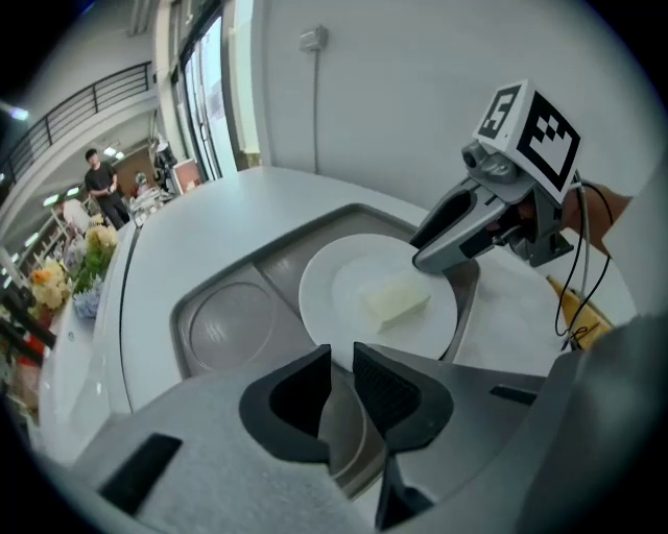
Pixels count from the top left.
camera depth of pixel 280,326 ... 14 cm.
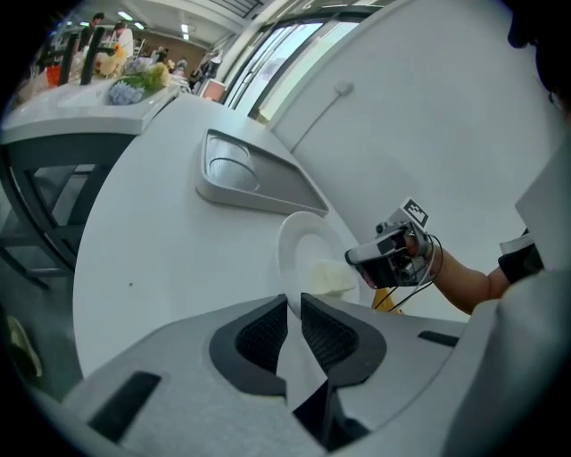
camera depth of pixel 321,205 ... 39 cm.
